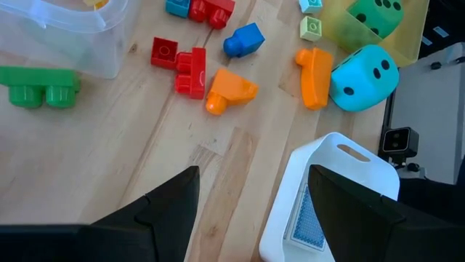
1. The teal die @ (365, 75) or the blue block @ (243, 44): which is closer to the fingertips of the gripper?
the blue block
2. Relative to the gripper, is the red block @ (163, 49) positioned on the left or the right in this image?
left
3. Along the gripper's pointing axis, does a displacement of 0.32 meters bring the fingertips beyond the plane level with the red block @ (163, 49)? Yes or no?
yes
